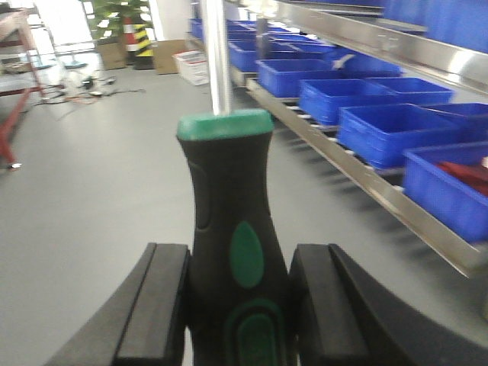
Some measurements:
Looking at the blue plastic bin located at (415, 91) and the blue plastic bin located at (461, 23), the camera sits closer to the blue plastic bin located at (461, 23).
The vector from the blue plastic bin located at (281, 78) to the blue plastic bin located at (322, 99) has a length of 16.5 in.
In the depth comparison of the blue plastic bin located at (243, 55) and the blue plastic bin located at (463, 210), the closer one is the blue plastic bin located at (463, 210).
